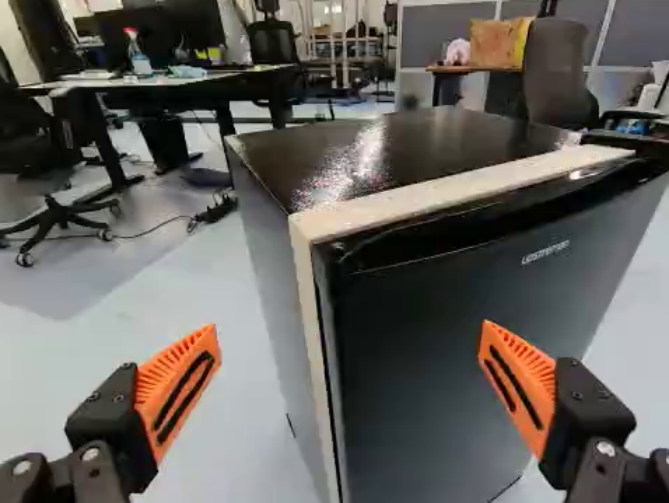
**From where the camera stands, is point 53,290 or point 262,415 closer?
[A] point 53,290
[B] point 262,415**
B

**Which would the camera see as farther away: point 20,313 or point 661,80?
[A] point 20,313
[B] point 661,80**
B

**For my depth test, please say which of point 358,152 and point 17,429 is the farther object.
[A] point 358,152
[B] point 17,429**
B

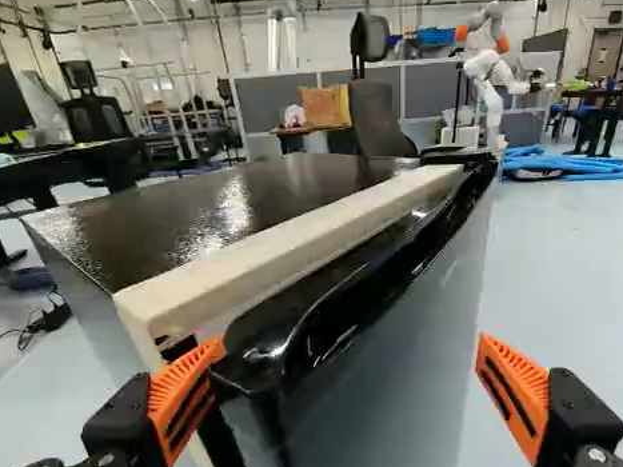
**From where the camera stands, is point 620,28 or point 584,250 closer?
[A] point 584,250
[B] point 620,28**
A

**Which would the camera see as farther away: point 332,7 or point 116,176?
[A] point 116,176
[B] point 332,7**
B

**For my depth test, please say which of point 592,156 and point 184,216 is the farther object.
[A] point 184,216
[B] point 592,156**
B

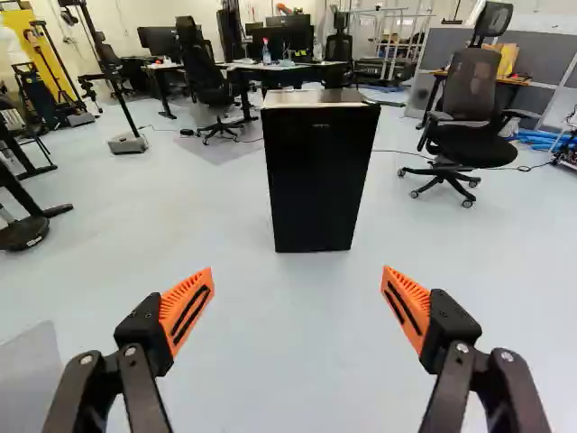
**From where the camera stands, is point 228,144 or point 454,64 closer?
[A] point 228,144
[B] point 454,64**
B

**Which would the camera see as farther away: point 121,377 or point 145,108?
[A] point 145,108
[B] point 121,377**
A

